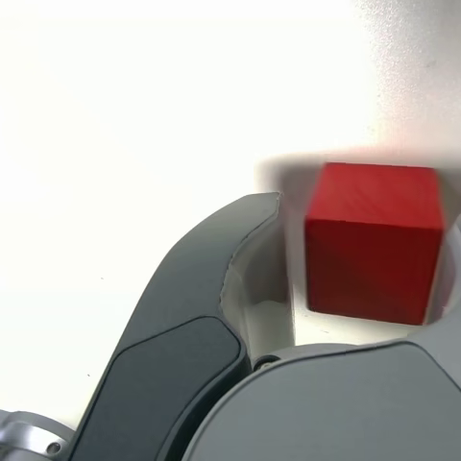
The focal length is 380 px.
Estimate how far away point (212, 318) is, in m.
0.074
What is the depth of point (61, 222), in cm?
19.8
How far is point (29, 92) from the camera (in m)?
0.156
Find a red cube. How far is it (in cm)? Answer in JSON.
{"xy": [375, 251], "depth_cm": 10.9}
